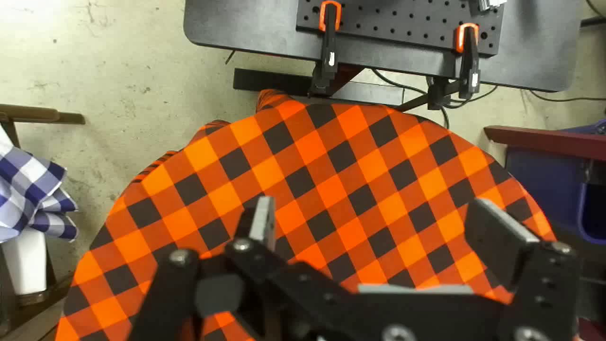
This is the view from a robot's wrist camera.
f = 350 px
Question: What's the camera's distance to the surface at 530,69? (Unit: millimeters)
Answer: 605 mm

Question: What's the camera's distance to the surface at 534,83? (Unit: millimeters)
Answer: 608 mm

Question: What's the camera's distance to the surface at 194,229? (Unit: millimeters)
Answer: 598 mm

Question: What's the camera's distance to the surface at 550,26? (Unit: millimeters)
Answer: 603 mm

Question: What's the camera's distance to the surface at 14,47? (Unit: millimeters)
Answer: 1267 mm

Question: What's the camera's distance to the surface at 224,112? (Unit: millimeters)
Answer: 1362 mm

